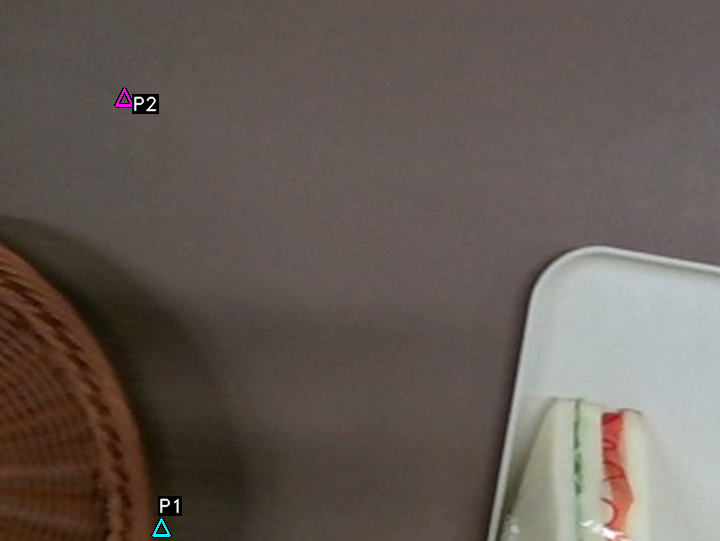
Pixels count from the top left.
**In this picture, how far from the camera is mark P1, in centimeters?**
45.0 cm

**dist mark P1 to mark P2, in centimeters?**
22.2 cm

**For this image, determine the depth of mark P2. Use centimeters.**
44.4 cm

